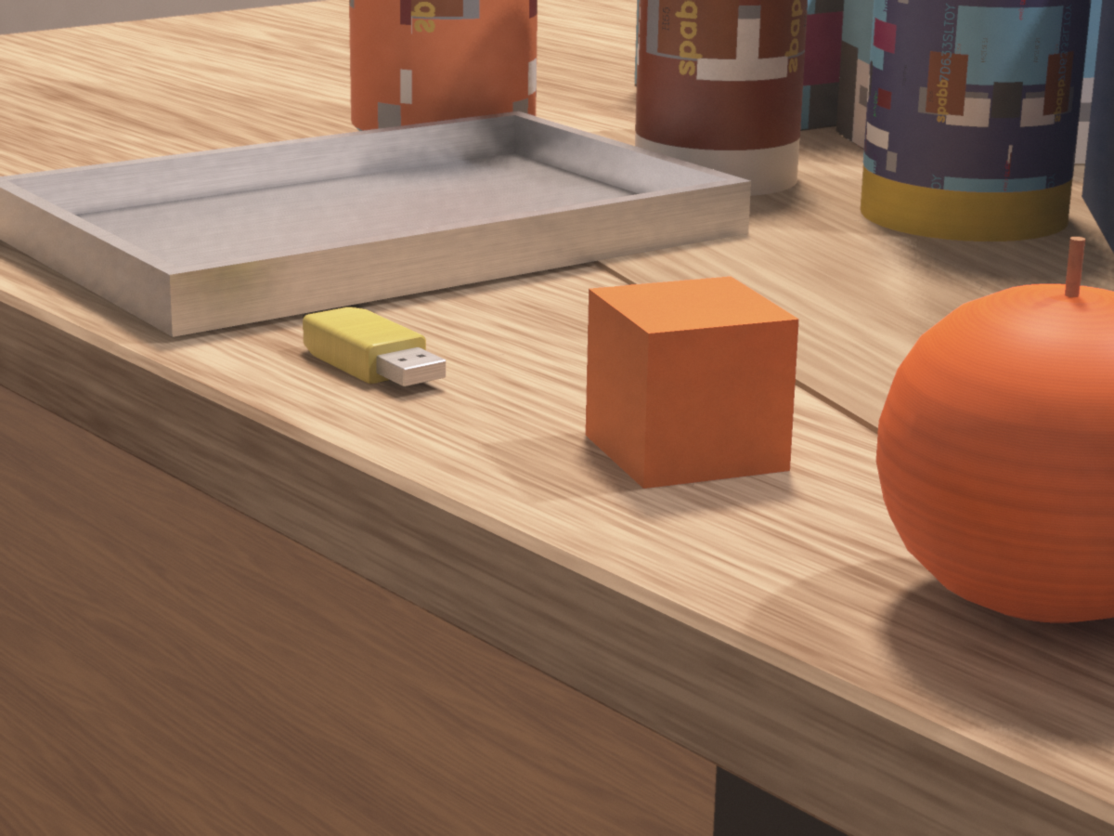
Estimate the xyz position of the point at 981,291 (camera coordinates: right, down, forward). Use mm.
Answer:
(116, -35, 575)

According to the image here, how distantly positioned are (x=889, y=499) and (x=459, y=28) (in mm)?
374

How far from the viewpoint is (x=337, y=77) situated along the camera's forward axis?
862 millimetres

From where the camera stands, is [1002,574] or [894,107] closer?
[1002,574]

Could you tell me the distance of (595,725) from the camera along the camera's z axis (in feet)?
6.060

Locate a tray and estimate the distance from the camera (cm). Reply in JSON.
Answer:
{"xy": [354, 204], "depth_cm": 64.1}

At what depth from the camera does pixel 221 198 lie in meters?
0.646

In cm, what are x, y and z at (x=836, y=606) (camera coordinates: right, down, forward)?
(5.1, 3.4, 38.3)

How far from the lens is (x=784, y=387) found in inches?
17.34

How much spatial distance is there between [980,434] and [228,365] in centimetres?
22.0

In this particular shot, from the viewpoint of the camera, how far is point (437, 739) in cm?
181.8

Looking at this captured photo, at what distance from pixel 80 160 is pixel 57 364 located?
0.608 feet

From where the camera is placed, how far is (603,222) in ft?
1.951

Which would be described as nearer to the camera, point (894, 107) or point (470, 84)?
point (894, 107)

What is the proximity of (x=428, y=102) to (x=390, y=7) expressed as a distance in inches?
1.33

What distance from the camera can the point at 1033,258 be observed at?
60.8 cm

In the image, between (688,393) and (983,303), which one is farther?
(688,393)

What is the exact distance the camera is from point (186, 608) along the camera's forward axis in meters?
2.060
